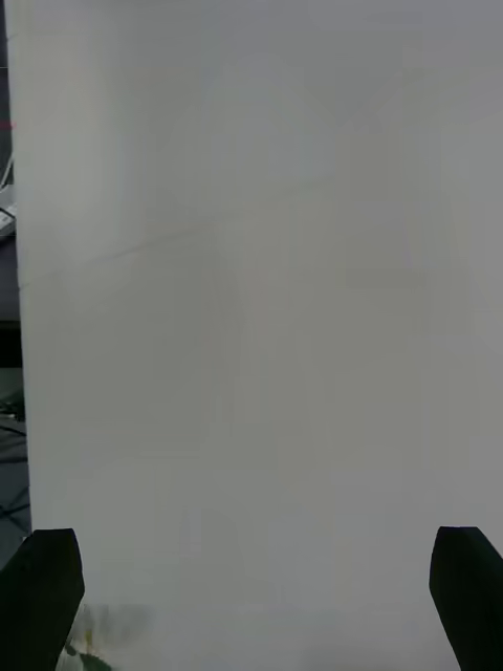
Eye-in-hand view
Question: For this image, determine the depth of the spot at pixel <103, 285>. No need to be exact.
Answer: 40 cm

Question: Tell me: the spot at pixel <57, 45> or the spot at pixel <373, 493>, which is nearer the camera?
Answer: the spot at pixel <373, 493>

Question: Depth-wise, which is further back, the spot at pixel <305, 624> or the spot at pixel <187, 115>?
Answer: the spot at pixel <187, 115>

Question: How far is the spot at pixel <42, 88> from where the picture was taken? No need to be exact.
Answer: 48 cm

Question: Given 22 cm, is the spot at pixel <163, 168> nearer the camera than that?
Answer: no

